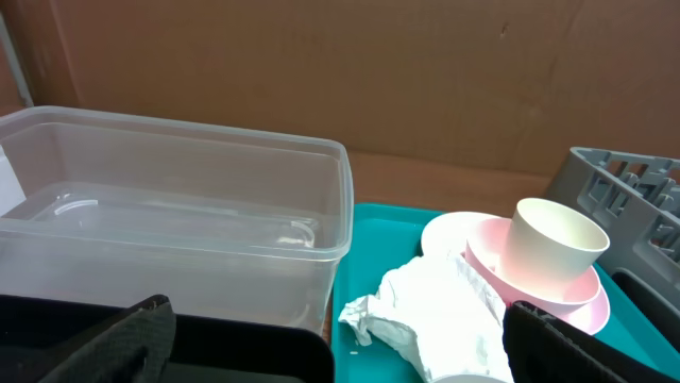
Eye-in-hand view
(1) If the photo were flipped vertically, which side would the white cup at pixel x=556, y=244 be on, left or right?
Solution: right
(2) A hand reaching in from which edge of the photo is less likely to knock the white cup, right or left?
Solution: left
